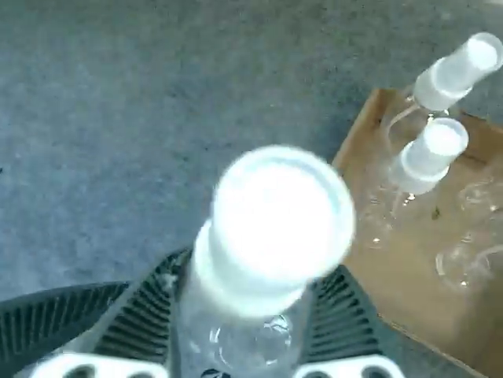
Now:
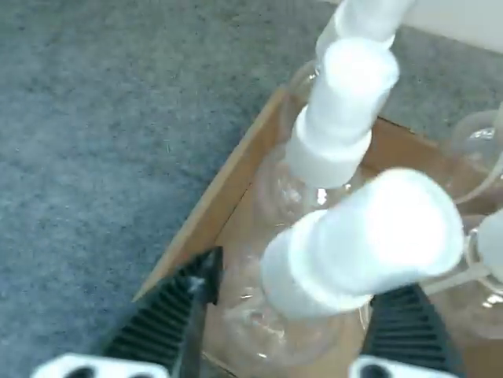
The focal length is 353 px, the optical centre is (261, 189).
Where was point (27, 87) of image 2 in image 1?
[172, 94]
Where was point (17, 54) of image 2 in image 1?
[158, 67]
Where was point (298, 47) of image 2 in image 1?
[382, 37]
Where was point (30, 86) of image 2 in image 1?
[174, 93]
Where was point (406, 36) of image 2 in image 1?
[483, 16]
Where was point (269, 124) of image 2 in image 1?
[364, 118]
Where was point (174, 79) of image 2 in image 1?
[280, 78]
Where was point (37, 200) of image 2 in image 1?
[197, 182]
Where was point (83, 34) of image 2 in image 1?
[204, 44]
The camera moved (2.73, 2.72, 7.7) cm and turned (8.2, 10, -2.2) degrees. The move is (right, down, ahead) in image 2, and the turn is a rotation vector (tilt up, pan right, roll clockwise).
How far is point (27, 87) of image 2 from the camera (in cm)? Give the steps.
In image 1: (172, 94)
Lens distortion: small
Without the rotation = (172, 94) rotated by (-8.2, -10, 2.2) degrees = (109, 138)
Shift in x = 109 - 27 = 82 px
Pixels from centre = 109 - 261 = -152 px
Depth = (focal length * move right - pixels from centre * move ahead) / shift = (353 * 2.73 - (-152) * 7.7) / 82 = (963.69 - (-1170.4)) / 82 = 2134.09 / 82 = 26.0 cm
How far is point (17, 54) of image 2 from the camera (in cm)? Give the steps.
In image 1: (158, 67)
Lens distortion: small
Without the rotation = (158, 67) rotated by (-8.2, -10, 2.2) degrees = (97, 110)
Shift in x = 97 - 17 = 80 px
Pixels from centre = 97 - 261 = -164 px
Depth = (focal length * move right - pixels from centre * move ahead) / shift = (353 * 2.73 - (-164) * 7.7) / 80 = (963.69 - (-1262.8)) / 80 = 2226.49 / 80 = 27.8 cm
